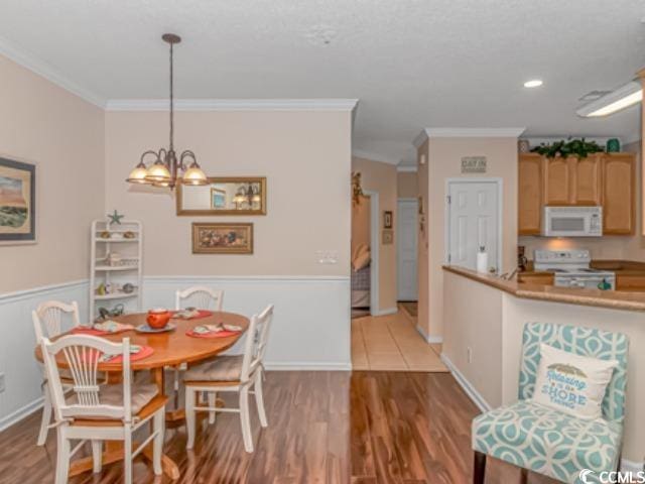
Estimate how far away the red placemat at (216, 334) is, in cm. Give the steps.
Edge pixels: (186, 334), (240, 332)
Actual size ~ 33.7 cm
Size in pixels = sqrt((240 - 186)**2 + (334 - 332)**2) = 54 px
Focal length ~ 420 px
Depth = focal length * actual size / size in pixels = 420 * 33.7 / 54 = 262.1 cm
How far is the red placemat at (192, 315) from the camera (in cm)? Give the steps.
Edge pixels: (172, 313), (212, 313)
Actual size ~ 31.3 cm
Size in pixels = 212 - 172 = 40 px
Depth = focal length * actual size / size in pixels = 420 * 31.3 / 40 = 328.6 cm
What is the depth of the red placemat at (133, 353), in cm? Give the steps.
Edge pixels: (101, 361), (152, 348)
Actual size ~ 27.3 cm
Size in pixels = sqrt((152 - 101)**2 + (361 - 348)**2) = 53 px
Depth = focal length * actual size / size in pixels = 420 * 27.3 / 53 = 216.3 cm
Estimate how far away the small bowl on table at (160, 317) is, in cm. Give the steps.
Edge pixels: (146, 317), (171, 317)
Actual size ~ 16.5 cm
Size in pixels = 171 - 146 = 25 px
Depth = focal length * actual size / size in pixels = 420 * 16.5 / 25 = 277.2 cm
